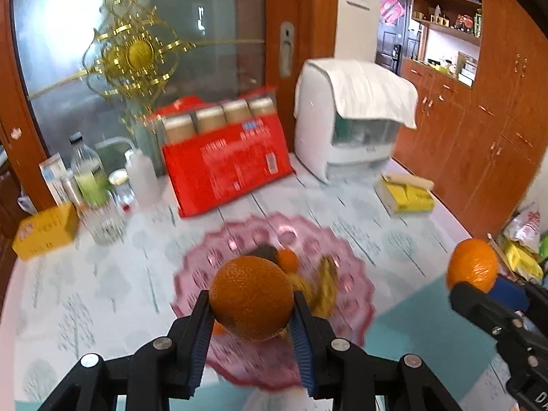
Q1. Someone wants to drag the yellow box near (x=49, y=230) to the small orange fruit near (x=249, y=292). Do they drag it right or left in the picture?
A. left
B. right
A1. B

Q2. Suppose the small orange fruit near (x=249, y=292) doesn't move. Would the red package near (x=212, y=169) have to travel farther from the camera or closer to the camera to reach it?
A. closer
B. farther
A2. A

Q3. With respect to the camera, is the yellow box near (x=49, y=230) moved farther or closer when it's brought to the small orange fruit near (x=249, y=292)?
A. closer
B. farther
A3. A

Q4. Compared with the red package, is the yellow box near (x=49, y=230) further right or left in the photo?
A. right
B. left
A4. B

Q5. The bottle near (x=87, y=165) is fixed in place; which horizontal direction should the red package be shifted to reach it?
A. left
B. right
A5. A

